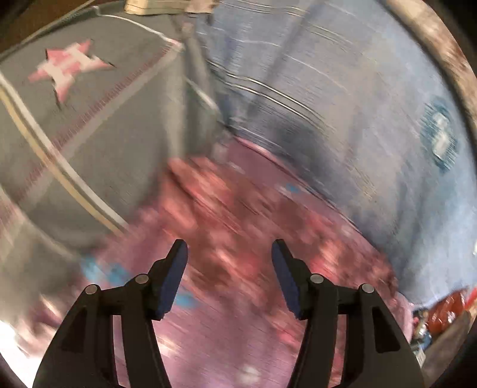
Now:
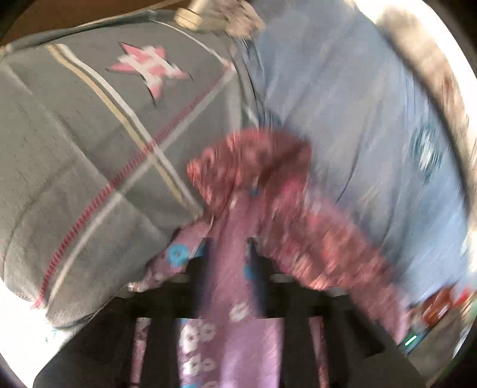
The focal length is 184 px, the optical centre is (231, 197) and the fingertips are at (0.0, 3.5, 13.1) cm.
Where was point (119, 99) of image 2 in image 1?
[25, 111]
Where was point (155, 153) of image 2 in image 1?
[58, 163]
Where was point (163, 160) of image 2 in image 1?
[67, 170]
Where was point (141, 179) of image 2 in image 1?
[42, 193]
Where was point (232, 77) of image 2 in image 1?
[177, 55]
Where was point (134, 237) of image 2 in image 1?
[37, 255]
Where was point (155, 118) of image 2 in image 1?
[59, 123]
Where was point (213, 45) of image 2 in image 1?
[160, 25]
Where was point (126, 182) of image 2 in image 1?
[28, 198]
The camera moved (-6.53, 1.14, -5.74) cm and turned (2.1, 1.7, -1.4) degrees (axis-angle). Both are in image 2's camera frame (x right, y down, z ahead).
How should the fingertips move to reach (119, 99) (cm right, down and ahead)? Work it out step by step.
In image 1: (25, 111)
Lens distortion: too large to triangulate
Depth by eye: about 11.1 cm
Right of the camera: about -8.8 cm
Down from the camera: about -7.8 cm
From the fingertips = (right, down, depth) - fingertips = (-8.8, -7.8, 11.1) - (0.0, 3.5, 13.1) = (-8.8, -11.3, -2.0) cm
Between the fingers? no
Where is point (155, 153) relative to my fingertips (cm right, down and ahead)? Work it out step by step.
In image 1: (58, 163)
Lens distortion: too large to triangulate
Depth by eye: about 14.1 cm
Right of the camera: about -6.3 cm
Down from the camera: about -3.7 cm
From the fingertips = (right, down, depth) - fingertips = (-6.3, -3.7, 14.1) - (0.0, 3.5, 13.1) = (-6.3, -7.2, 1.0) cm
Between the fingers? no
